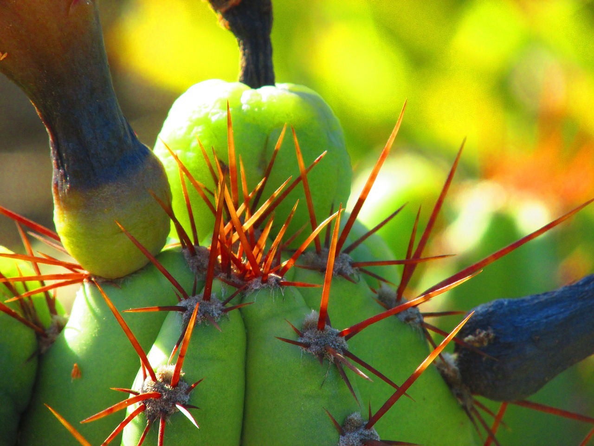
the cactus fruit at (256, 143) measured width: 35 millimeters.
sensor-to-cactus fruit at (256, 143) distance: 168 millimeters.
